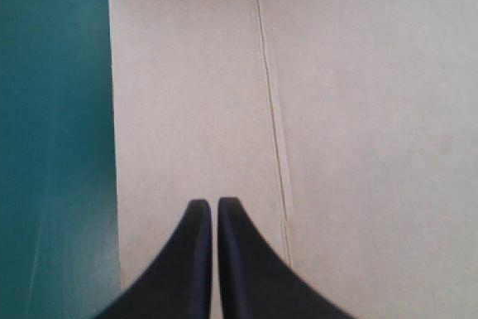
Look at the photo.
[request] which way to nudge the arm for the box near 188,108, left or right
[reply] left
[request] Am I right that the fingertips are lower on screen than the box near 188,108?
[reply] yes
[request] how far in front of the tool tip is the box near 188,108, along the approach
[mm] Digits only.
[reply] 161
